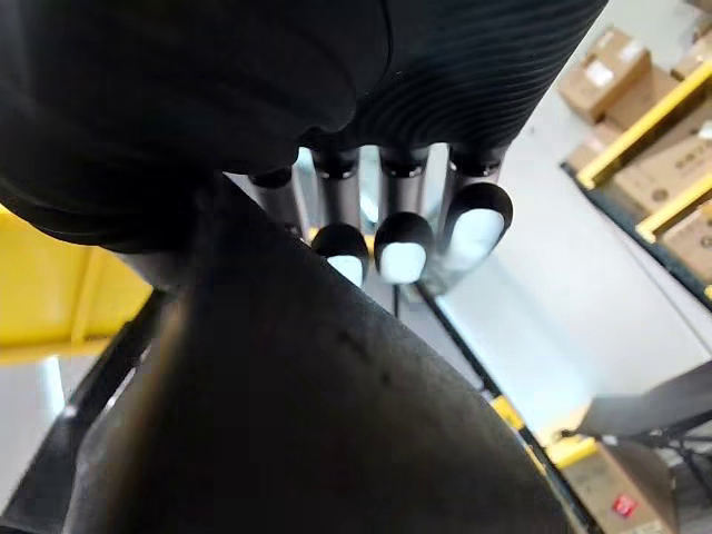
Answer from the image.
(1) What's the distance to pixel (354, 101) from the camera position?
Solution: 63mm or so.
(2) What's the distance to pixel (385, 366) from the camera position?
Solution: 62mm or so.
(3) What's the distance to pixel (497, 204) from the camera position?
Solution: 122mm or so.
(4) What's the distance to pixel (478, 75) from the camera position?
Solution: 76mm or so.
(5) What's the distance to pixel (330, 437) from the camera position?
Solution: 50mm or so.
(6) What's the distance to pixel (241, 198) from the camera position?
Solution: 67mm or so.
